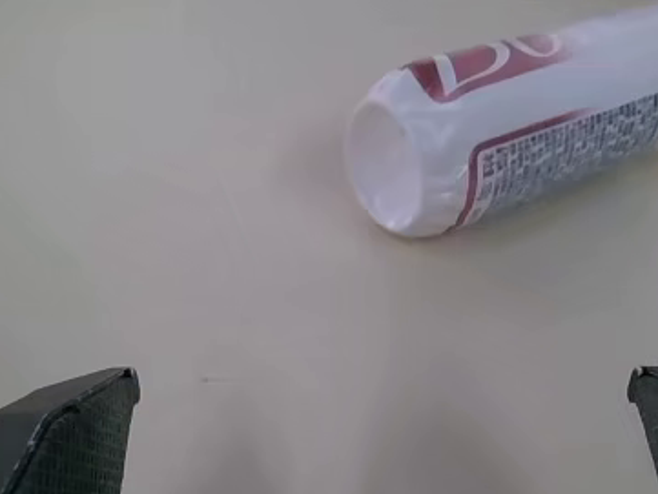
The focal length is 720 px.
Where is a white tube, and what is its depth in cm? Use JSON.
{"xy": [463, 135], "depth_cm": 16.5}
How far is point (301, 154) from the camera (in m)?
0.204
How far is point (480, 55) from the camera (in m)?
0.172
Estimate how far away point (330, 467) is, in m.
0.132
